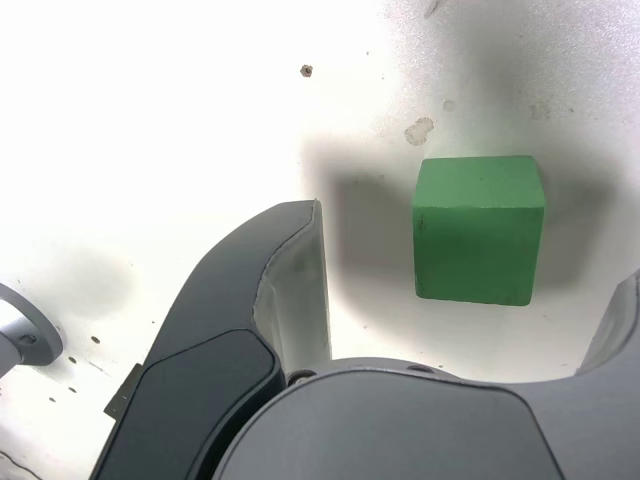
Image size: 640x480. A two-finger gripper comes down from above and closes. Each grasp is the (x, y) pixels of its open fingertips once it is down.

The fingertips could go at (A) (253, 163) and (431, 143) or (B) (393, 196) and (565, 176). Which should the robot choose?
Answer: B

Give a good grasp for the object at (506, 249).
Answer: [[393, 213], [562, 214]]

